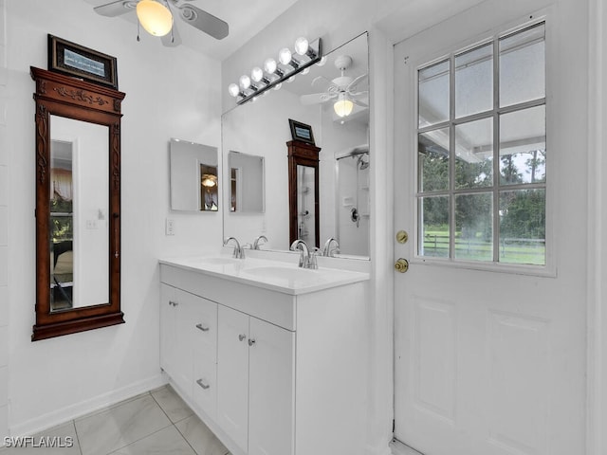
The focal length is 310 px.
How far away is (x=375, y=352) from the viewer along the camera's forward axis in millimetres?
1450

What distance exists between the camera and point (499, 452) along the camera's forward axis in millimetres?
1232

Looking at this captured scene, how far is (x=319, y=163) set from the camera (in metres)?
1.81

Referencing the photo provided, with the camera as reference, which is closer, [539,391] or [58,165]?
[539,391]

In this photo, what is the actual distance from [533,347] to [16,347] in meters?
2.42

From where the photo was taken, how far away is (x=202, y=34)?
6.99 ft

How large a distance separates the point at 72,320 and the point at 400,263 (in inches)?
72.8

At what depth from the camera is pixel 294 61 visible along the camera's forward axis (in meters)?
1.84

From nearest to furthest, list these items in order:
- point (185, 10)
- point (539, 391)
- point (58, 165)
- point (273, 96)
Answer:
point (539, 391) < point (185, 10) < point (58, 165) < point (273, 96)

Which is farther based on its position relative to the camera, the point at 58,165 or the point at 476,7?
the point at 58,165

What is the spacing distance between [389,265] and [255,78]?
1515 mm

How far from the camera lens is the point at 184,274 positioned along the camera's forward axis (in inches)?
73.7

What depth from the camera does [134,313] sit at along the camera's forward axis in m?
2.04

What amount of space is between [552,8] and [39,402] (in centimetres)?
297

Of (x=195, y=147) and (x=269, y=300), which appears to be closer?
(x=269, y=300)

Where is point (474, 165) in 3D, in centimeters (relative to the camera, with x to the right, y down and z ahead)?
(72, -26, 131)

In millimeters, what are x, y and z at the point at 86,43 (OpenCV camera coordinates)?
(-1293, -1100, 1851)

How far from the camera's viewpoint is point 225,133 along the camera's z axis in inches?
95.7

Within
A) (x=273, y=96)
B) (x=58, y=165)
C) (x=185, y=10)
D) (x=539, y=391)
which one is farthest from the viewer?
(x=273, y=96)

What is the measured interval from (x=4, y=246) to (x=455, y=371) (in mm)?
2232

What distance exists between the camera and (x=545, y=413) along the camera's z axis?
1134mm

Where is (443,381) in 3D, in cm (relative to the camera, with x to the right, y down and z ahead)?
(63, 69, 139)

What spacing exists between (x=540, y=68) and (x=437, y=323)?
1092 mm
